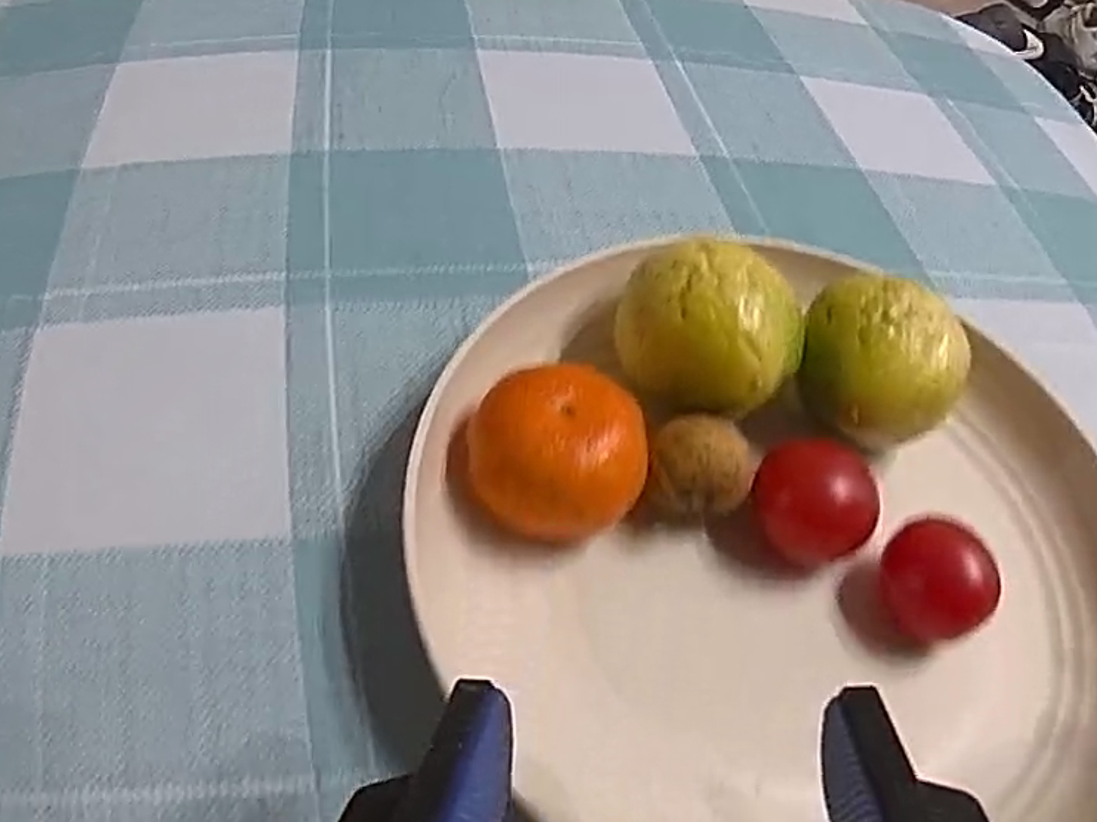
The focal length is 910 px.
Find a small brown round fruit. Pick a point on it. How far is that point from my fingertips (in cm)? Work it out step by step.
Where the fingertips would meet: pixel (666, 707), depth ≈ 13.1 cm
Small brown round fruit: pixel (702, 462), depth ≈ 21.0 cm
Forward = object depth − fingertip depth = 21.0 − 13.1 = 7.9 cm
Right of the fingertips ≈ 0.8 cm
Down from the fingertips ≈ -3.7 cm
Distance = √(forward² + right² + down²) = √(7.9² + 0.8² + (-3.7)²) = 8.8 cm
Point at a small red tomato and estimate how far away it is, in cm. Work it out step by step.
Pixel: (941, 581)
Edges: (909, 522), (965, 633)
Size in the image = √((965 − 909)² + (633 − 522)²) = 124 px
Physical size ≈ 3.1 cm
Distance from the camera = focal length × physical size / size in the image = 910 × 3.1 / 124 = 22.8 cm
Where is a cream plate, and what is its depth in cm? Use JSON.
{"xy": [670, 676], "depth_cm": 20.2}
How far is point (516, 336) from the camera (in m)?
0.226
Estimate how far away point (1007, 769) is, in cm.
20.8
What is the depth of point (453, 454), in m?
0.205
